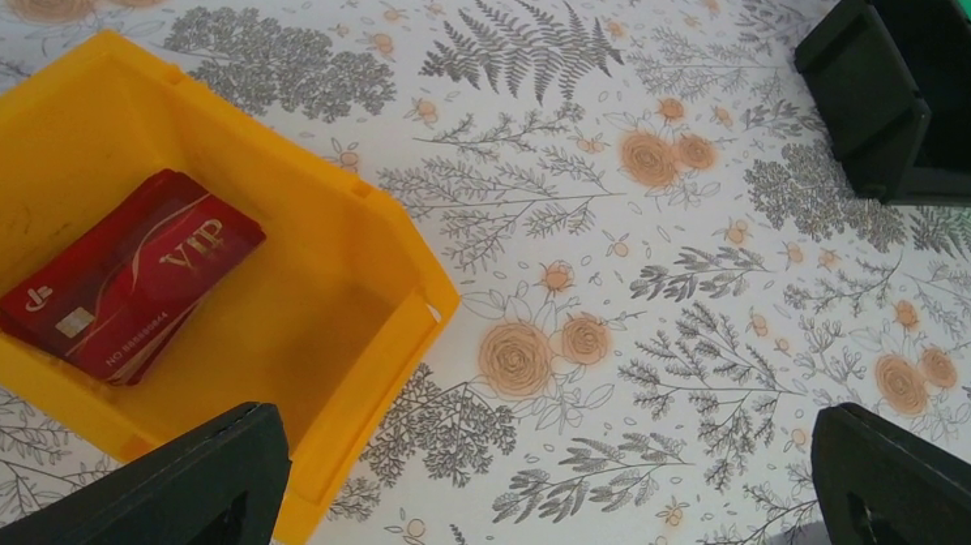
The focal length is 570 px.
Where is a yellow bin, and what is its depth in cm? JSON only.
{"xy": [308, 335], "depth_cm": 26.9}
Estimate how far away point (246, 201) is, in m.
0.270
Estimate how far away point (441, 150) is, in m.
0.342
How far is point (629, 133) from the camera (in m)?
0.396
